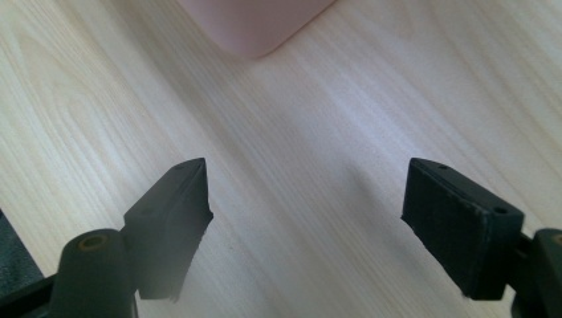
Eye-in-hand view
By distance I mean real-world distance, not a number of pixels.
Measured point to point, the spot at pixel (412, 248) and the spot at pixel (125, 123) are seventeen centimetres apart.
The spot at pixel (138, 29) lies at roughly sixteen centimetres from the camera.
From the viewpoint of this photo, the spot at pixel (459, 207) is seven centimetres away.
